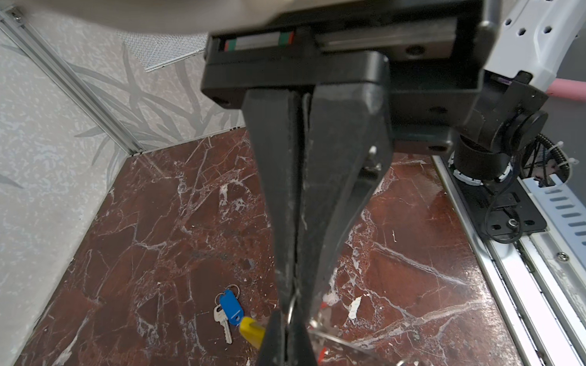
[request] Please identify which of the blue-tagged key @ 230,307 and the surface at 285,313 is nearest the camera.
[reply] The surface at 285,313
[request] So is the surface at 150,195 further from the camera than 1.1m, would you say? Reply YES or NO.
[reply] NO
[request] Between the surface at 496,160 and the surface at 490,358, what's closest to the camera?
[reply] The surface at 490,358
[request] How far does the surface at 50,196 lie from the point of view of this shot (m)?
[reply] 0.548m
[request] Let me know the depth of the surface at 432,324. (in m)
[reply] 0.296m
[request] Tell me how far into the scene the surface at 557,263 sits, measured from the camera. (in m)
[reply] 0.292m
